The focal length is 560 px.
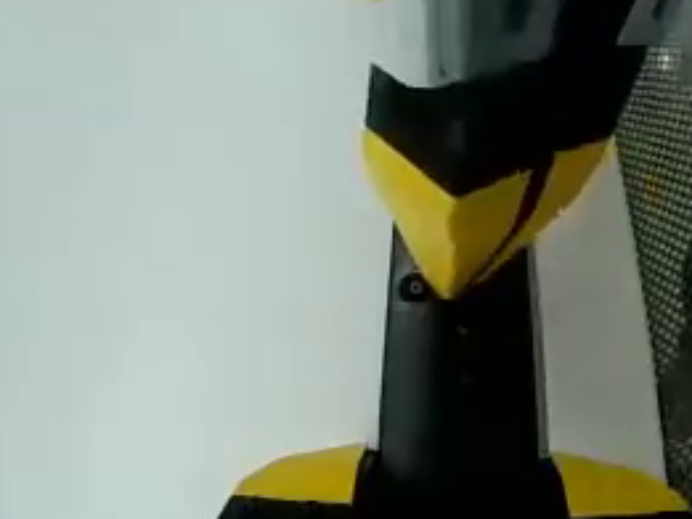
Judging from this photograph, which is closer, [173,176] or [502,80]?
[502,80]

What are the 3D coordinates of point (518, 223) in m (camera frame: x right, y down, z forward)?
(0.037, -0.007, 0.115)

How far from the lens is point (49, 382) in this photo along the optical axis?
0.491 feet

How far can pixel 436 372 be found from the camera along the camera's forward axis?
13.3 cm

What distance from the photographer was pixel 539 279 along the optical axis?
15.6 centimetres

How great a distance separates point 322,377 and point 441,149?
0.264 ft

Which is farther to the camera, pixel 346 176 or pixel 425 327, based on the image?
pixel 346 176

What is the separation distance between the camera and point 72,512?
0.429 ft

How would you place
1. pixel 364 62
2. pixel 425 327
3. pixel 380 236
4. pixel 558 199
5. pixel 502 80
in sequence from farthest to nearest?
1. pixel 364 62
2. pixel 380 236
3. pixel 425 327
4. pixel 558 199
5. pixel 502 80

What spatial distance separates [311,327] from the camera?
0.155 m

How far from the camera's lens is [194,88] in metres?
0.206

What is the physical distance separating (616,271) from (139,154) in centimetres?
16.5

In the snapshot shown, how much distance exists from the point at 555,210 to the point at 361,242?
0.065 metres

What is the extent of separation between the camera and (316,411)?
0.143 metres

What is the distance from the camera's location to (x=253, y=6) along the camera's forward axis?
0.756 ft

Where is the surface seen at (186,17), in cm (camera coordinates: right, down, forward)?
(-7.6, -10.5, 23.0)

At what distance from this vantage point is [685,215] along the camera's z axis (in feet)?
0.565

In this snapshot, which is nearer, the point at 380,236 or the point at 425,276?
the point at 425,276

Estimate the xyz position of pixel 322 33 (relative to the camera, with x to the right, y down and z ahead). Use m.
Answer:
(-0.012, -0.092, 0.218)

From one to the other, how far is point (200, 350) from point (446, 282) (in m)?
0.073

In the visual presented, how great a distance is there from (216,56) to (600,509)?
0.205 meters

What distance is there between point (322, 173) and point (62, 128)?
0.364 feet

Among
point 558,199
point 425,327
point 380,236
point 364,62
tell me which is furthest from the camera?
point 364,62
